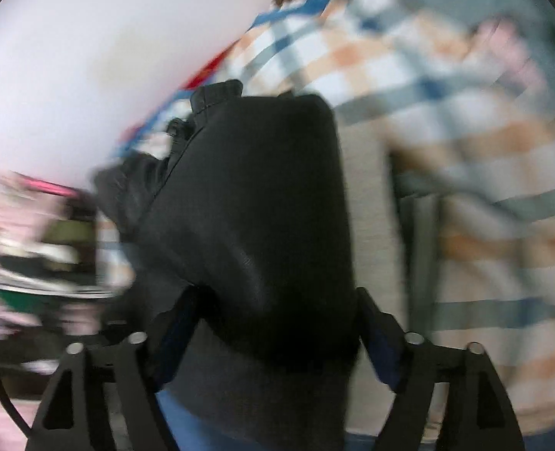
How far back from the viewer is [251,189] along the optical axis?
86 millimetres

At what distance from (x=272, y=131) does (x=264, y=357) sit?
8.8cm

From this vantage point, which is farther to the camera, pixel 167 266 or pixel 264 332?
pixel 167 266

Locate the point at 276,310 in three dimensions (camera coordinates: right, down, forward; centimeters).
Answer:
(0.0, 3.0, 8.3)

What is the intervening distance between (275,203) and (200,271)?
46 millimetres

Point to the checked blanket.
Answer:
(469,158)

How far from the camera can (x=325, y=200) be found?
88 millimetres

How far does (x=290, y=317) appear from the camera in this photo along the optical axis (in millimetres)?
83

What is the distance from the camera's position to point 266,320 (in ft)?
0.278

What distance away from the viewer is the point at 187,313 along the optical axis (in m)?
0.086

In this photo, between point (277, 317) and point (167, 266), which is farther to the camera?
point (167, 266)

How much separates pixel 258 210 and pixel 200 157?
35 mm

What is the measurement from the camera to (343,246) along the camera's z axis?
0.295 ft

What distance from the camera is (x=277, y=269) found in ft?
0.275

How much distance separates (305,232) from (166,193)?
0.229ft

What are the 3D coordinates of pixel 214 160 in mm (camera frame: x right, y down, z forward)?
(-25, -26, 92)

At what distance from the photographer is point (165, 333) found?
0.234 ft
